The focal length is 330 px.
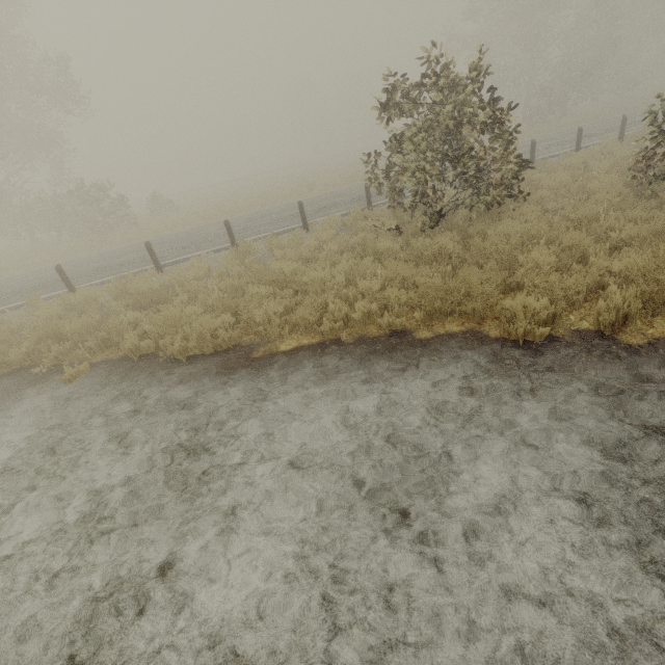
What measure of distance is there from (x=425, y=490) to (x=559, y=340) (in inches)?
112

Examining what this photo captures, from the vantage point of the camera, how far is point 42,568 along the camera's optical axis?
3.20m

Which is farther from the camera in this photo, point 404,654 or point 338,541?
point 338,541

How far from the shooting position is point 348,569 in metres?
2.66

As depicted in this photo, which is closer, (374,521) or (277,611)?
(277,611)

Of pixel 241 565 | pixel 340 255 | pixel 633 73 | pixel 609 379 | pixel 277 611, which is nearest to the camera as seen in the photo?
pixel 277 611

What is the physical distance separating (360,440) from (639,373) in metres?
3.16

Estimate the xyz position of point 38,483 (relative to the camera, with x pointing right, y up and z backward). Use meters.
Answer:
(-3.67, -1.89, -4.16)

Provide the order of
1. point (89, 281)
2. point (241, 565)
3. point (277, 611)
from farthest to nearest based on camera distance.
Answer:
point (89, 281), point (241, 565), point (277, 611)

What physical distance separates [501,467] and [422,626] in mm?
1492

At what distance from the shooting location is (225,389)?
5.00 metres

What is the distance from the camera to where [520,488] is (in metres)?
2.92

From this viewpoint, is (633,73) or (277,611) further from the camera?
(633,73)

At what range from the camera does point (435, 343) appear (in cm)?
488

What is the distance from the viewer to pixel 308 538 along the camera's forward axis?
9.64 ft

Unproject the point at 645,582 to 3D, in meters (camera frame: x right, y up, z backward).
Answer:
(2.11, -1.68, -2.24)

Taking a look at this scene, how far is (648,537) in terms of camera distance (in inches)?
95.8

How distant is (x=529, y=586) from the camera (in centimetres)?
234

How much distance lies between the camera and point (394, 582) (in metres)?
2.54

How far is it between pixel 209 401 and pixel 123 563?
6.91 ft

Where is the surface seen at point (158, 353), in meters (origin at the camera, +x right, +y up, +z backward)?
(-3.33, -0.41, -6.36)

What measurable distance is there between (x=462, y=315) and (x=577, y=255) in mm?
2364
